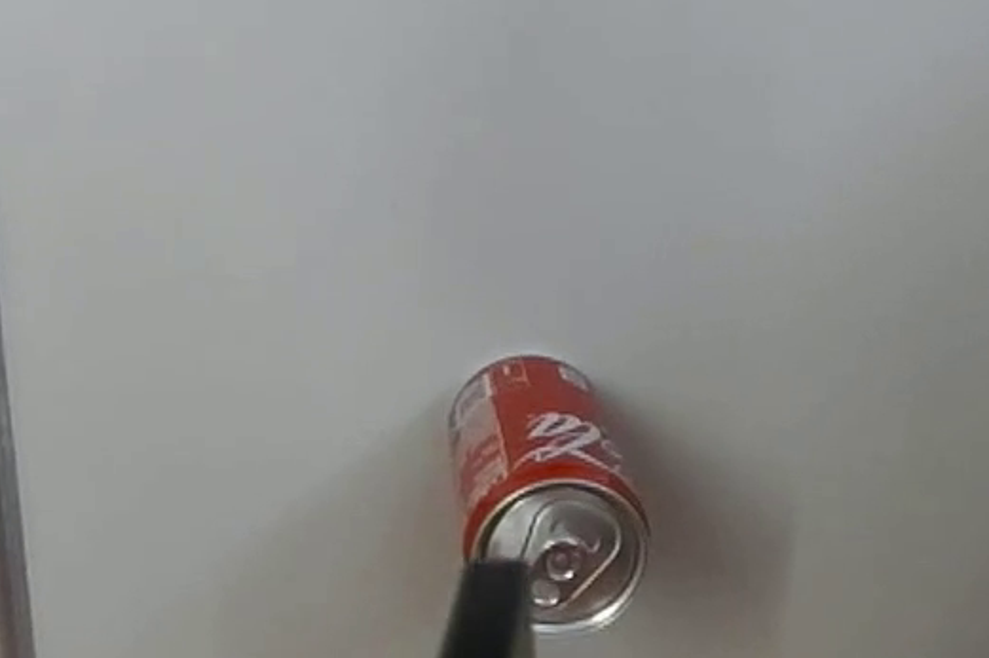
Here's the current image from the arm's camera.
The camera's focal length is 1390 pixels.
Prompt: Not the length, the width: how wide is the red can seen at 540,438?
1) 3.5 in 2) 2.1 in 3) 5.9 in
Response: 2

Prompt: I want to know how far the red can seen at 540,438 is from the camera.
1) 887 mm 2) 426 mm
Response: 2

